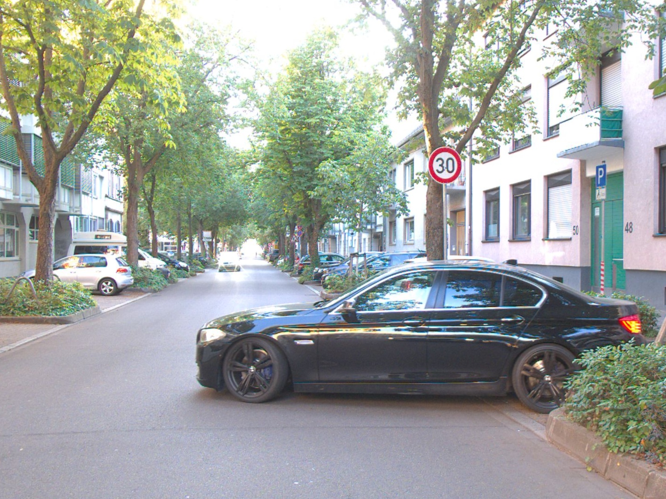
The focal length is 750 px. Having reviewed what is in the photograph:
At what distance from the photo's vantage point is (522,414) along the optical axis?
729 centimetres

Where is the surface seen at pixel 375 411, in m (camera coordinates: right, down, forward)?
(0.42, 1.53, 7.43)

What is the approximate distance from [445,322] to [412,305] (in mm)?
391

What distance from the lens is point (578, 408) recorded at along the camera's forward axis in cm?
650

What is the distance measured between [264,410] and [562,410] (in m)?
2.84

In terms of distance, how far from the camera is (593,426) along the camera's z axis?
589 cm

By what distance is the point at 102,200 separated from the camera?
179ft

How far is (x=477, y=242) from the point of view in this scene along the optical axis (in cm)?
3081

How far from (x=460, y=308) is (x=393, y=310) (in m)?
0.68

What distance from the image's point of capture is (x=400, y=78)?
1416cm

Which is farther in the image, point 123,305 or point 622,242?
point 123,305

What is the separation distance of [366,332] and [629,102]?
1337 cm

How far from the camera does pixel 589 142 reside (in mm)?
19083

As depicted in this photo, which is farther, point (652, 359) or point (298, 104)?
point (298, 104)

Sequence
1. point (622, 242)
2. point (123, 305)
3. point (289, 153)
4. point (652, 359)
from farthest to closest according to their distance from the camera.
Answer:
point (289, 153) > point (123, 305) > point (622, 242) > point (652, 359)

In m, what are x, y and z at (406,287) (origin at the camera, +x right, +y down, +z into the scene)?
(0.76, 0.37, 7.78)

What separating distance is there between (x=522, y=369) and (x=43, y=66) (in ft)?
42.3

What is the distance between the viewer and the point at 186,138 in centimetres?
3466

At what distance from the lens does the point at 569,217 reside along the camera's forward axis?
22.1 meters

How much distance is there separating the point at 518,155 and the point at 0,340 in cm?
1801

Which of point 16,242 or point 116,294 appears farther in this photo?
point 16,242

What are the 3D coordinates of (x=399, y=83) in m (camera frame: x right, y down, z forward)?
(1.29, -3.05, 14.49)

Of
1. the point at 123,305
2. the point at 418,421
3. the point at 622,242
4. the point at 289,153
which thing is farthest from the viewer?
the point at 289,153
